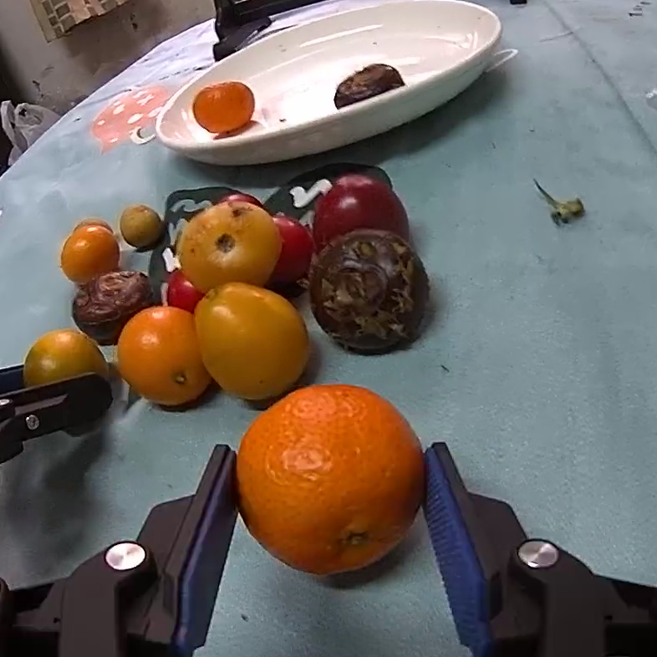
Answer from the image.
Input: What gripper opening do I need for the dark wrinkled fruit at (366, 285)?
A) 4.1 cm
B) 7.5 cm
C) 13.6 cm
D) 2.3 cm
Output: A) 4.1 cm
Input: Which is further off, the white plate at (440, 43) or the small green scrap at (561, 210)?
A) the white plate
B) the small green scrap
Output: A) the white plate
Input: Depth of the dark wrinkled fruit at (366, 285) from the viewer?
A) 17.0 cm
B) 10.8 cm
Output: A) 17.0 cm
